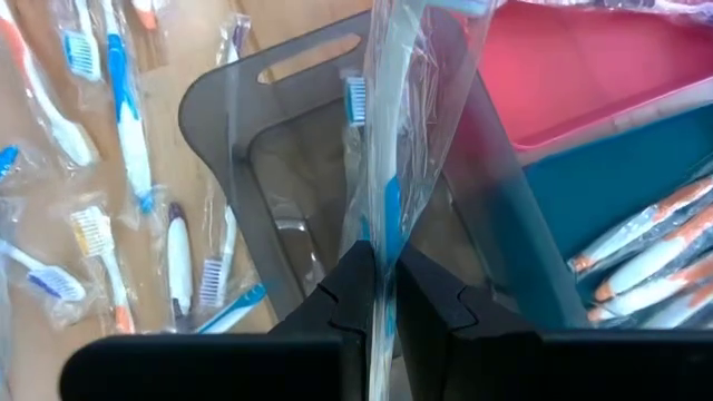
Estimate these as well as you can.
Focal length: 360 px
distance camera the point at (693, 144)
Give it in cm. 25.5 centimeters
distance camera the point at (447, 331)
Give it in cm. 5.9 centimeters
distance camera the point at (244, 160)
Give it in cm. 23.8 centimeters
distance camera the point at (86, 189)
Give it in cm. 22.7 centimeters
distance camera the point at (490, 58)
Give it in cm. 25.1 centimeters
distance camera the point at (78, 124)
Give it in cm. 22.9 centimeters
